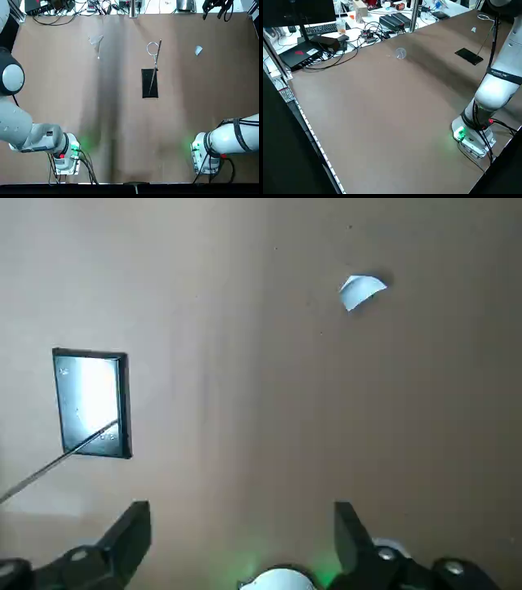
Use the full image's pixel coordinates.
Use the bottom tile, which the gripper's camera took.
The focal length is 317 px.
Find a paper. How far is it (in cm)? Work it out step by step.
Position in the image: (360, 290)
Endpoints: (351, 274), (367, 298)
Span in pixels = √((367 − 351)² + (298 − 274)²) = 29 px
Actual span ≈ 4.7 cm
Depth = focal length × actual span / span in pixels = 317 × 4.7 / 29 = 51.4 cm
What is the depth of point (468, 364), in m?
0.552
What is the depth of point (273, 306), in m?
0.538
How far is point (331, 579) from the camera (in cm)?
69.0
